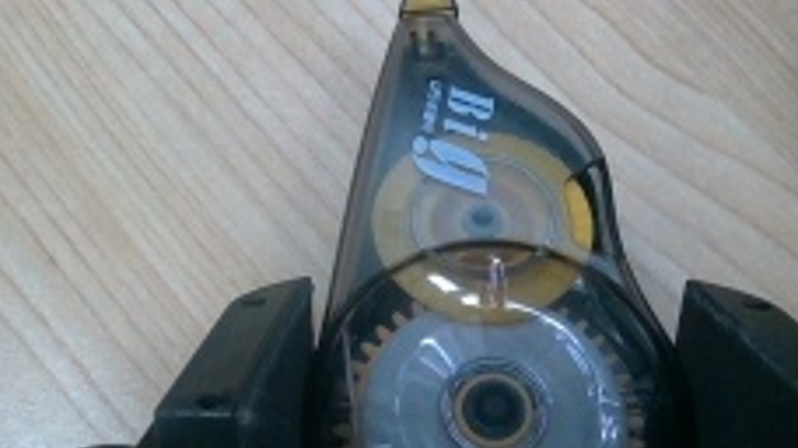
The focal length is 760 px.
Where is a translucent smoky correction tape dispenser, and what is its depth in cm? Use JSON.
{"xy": [498, 418], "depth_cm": 8.5}
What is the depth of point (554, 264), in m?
0.089
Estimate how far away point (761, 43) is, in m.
0.151
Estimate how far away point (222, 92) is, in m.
0.142
